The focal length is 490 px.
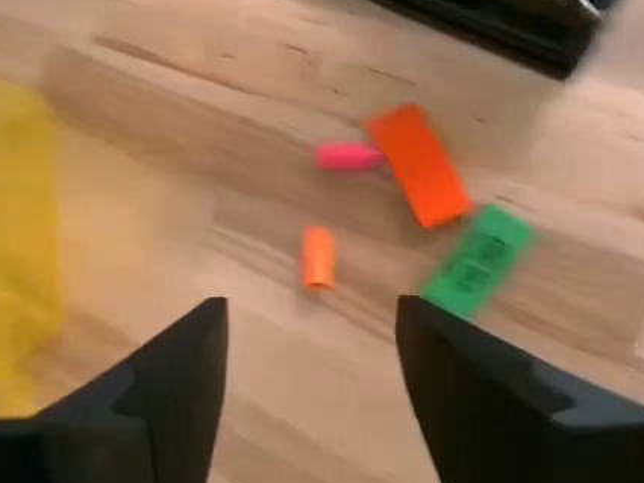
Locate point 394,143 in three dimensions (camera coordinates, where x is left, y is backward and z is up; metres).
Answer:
(-0.029, -0.201, 0.040)

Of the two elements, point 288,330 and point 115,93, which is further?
point 115,93

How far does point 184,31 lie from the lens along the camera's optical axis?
0.730 ft

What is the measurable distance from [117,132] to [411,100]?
137 mm

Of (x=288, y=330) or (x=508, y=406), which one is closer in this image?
(x=508, y=406)

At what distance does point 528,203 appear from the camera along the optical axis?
0.634 feet

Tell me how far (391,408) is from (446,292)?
0.165 ft

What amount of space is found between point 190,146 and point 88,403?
0.577 ft

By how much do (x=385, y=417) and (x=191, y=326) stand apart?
133mm

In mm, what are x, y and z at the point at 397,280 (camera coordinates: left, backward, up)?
(-30, -200, -16)

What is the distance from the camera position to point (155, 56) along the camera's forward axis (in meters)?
0.225

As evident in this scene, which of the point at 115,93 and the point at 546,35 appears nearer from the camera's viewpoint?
the point at 546,35

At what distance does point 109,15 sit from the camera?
0.230 metres

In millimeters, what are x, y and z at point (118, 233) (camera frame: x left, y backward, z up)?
(96, -222, 4)

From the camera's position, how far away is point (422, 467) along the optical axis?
19.4 centimetres

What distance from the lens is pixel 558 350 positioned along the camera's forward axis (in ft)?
0.618

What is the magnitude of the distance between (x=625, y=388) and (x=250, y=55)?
19.7 centimetres

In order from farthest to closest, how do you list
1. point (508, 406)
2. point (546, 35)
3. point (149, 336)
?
point (149, 336)
point (546, 35)
point (508, 406)

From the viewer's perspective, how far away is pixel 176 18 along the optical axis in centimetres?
22.4

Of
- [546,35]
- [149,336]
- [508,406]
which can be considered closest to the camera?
[508,406]

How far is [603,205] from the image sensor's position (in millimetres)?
189

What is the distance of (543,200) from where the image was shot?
0.192 meters

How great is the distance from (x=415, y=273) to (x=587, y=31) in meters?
0.105
